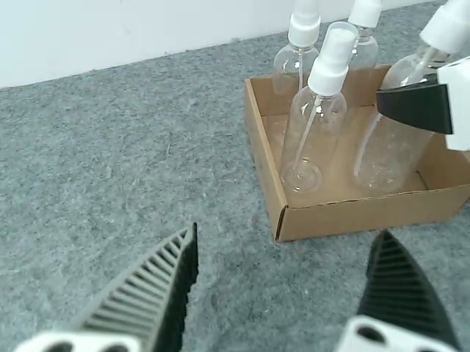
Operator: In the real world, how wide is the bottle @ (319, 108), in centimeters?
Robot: about 4.2 cm
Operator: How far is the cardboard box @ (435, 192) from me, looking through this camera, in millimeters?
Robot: about 265 mm
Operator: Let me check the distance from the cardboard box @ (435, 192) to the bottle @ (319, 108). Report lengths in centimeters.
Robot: about 11.6 cm
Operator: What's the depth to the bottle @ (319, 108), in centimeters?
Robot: about 25.2 cm
